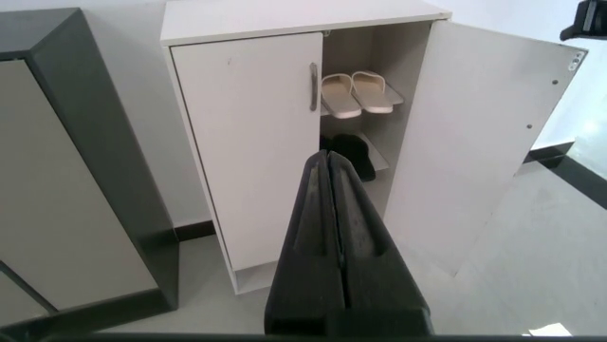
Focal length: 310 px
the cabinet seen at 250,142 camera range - 0.643 m
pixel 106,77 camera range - 0.744 m
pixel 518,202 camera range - 1.299 m
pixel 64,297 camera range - 0.808 m
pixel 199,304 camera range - 1.004 m
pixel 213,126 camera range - 0.597 m
